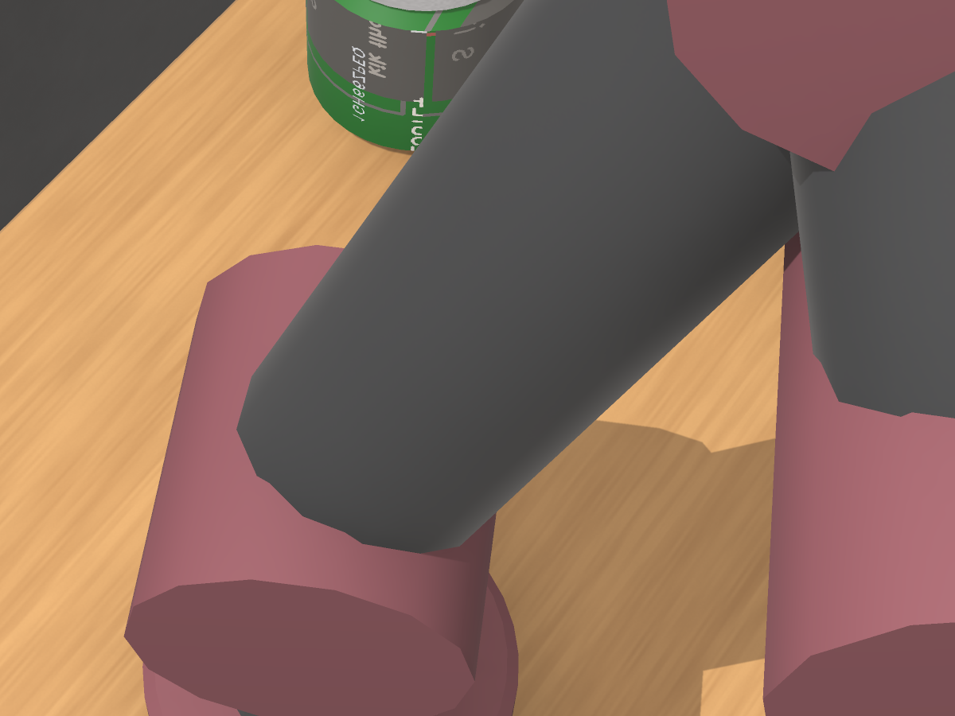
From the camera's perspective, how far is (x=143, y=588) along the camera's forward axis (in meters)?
0.524

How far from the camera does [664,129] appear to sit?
0.363m

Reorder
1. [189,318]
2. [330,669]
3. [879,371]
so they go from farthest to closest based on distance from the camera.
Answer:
1. [189,318]
2. [330,669]
3. [879,371]

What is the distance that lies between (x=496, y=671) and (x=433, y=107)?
235 mm

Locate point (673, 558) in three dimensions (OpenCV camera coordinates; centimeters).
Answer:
(7.0, 7.1, 72.8)

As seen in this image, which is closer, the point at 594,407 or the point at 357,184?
the point at 594,407

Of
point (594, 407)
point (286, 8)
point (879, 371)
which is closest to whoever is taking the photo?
point (879, 371)

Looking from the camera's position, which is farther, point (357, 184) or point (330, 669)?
point (357, 184)

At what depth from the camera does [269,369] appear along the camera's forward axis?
0.516m

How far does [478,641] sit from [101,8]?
0.771m

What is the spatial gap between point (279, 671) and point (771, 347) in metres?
0.295

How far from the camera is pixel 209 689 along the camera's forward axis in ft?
1.855

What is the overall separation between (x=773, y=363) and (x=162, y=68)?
66.7cm

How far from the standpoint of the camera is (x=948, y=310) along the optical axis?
334 millimetres

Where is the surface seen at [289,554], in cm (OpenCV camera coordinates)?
(-4.7, 4.9, 50.5)

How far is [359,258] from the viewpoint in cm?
46.1

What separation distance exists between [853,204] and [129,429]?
451 millimetres

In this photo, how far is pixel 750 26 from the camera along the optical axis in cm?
31.1

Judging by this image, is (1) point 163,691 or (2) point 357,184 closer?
(1) point 163,691

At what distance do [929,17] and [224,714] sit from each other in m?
0.411

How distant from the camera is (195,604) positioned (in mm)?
518

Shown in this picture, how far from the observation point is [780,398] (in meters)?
0.388

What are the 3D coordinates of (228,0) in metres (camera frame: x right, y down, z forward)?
(-0.166, -0.238, 1.357)
